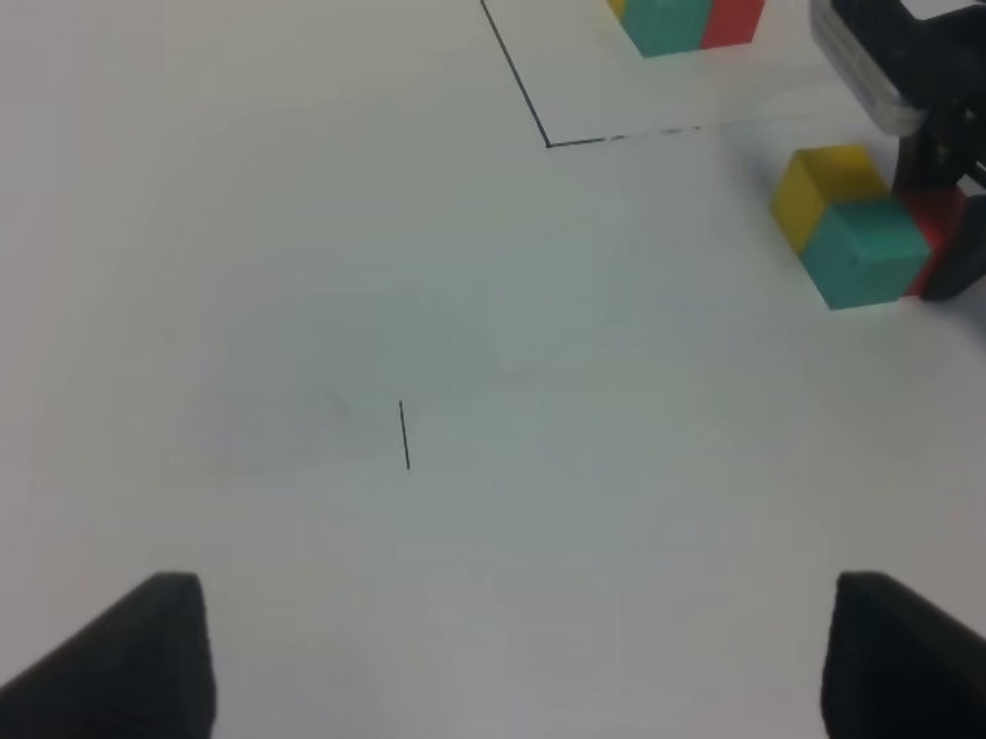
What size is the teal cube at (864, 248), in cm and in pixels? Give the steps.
Physical size ≈ 5.2 cm
Endpoints: (858, 202), (873, 304)
Size in the image = √((873 - 858)² + (304 - 202)²) = 103 px
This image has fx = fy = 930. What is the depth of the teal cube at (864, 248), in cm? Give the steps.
Distance = focal length × physical size / size in the image = 930 × 5.2 / 103 = 47.0 cm
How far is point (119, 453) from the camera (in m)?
0.402
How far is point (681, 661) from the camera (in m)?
0.367
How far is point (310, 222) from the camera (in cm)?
48.9
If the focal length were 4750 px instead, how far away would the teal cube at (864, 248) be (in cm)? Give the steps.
Distance = focal length × physical size / size in the image = 4750 × 5.2 / 103 = 239.8 cm
